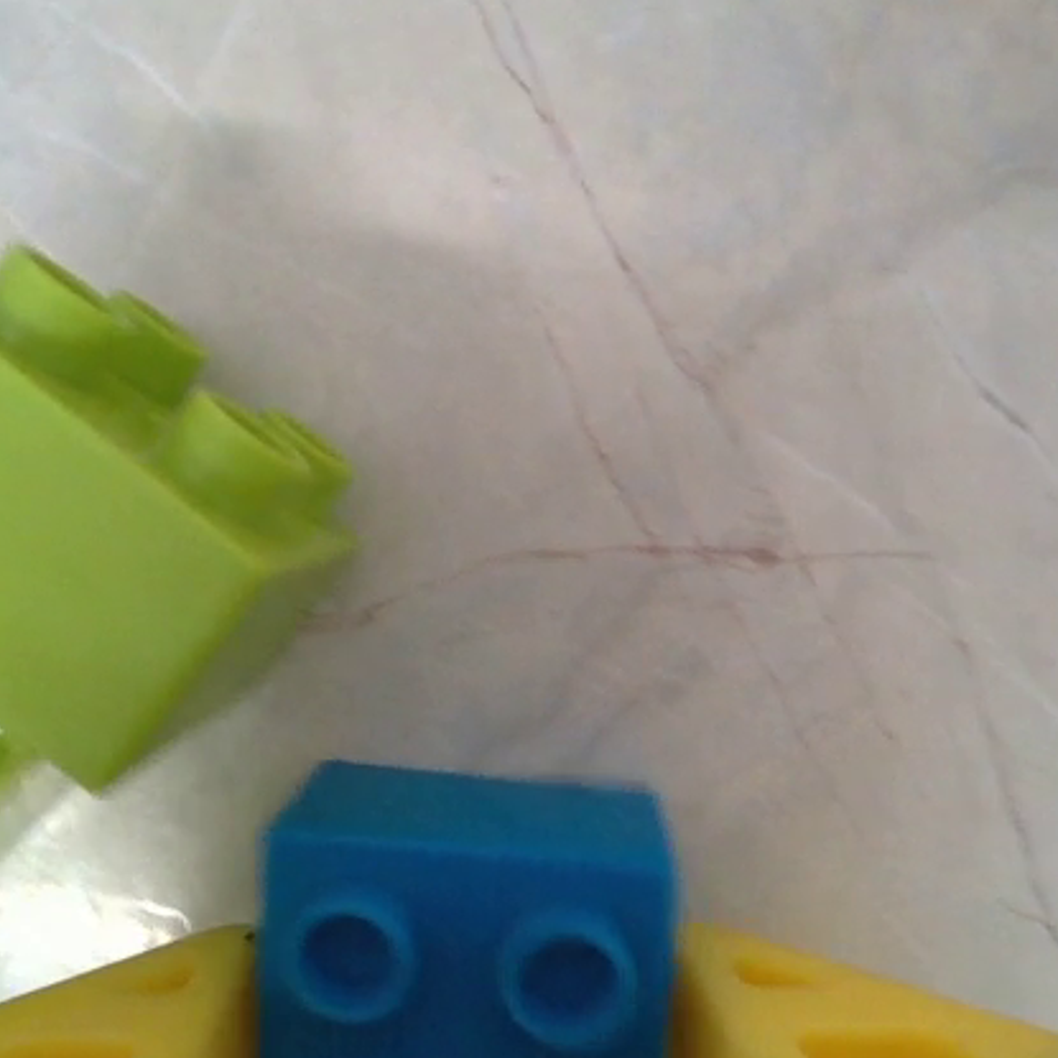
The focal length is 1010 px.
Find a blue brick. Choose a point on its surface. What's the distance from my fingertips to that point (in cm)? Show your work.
Where the fingertips would meet: at (462, 977), depth ≈ 9.3 cm
Blue brick: at (467, 942), depth ≈ 7.5 cm
Ahead = object depth − fingertip depth = 7.5 − 9.3 = -1.8 cm
Right of the fingertips ≈ 0.0 cm
Down from the fingertips ≈ -1.0 cm
Total distance = √(ahead² + right² + down²) = √((-1.8)² + 0.0² + (-1.0)²) = 2.1 cm
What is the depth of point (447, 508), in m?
0.091
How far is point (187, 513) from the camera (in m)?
0.062
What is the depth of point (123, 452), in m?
0.062
